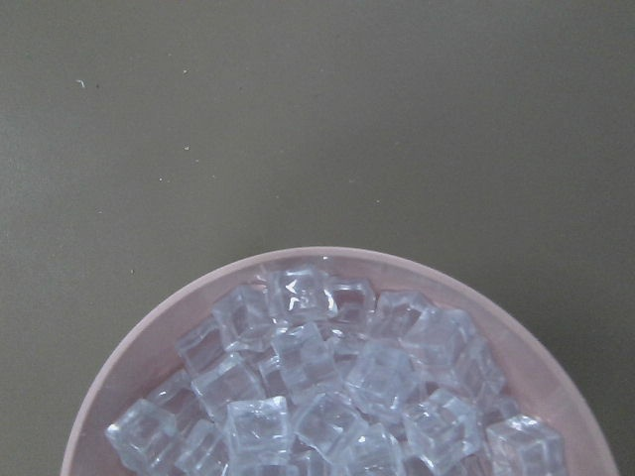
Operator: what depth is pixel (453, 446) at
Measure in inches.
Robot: 7.3 inches
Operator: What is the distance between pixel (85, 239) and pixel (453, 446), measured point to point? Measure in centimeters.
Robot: 23.7 centimeters
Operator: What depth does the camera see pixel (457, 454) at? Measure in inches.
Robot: 7.3 inches
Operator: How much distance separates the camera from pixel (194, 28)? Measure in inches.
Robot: 11.4 inches
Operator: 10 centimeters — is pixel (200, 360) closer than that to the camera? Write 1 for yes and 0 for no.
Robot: 0
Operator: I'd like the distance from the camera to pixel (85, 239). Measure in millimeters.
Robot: 285 millimeters
